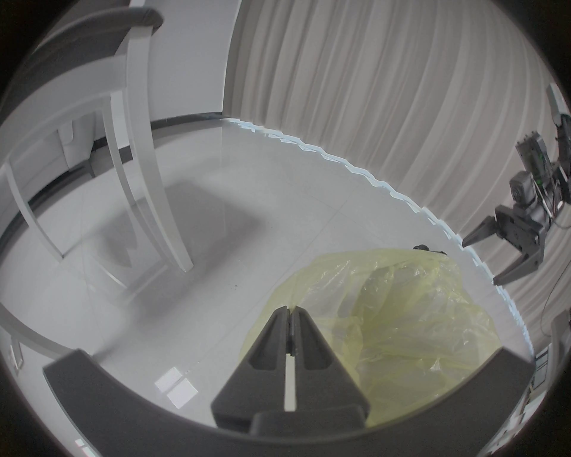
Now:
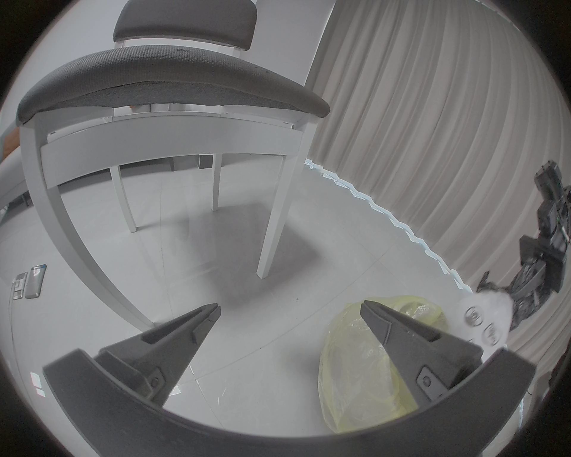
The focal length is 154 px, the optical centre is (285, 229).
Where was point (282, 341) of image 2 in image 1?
[224, 345]
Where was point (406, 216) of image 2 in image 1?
[363, 160]
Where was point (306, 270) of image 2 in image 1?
[245, 245]
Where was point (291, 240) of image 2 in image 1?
[223, 214]
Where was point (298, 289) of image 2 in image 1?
[236, 272]
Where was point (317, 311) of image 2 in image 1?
[265, 294]
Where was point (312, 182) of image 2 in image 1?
[251, 144]
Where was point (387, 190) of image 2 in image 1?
[337, 137]
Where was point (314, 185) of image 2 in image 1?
[254, 146]
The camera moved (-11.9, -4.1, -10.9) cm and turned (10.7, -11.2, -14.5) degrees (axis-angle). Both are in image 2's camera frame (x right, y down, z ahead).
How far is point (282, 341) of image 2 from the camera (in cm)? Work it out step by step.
Same point in image 1: (224, 345)
Lens distortion: too large to triangulate
Depth by eye ≈ 32.5 cm
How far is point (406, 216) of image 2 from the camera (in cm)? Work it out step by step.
Same point in image 1: (363, 160)
Lens distortion: too large to triangulate
Depth by eye ≈ 106.1 cm
